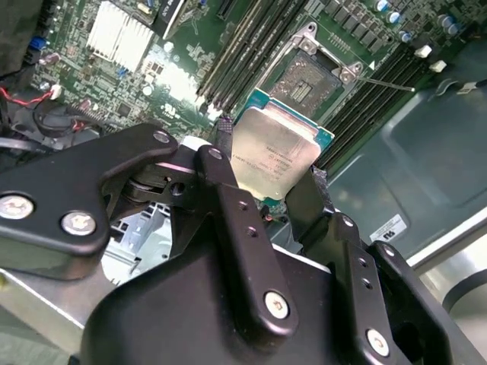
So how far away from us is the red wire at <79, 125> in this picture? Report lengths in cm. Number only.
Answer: 30.3
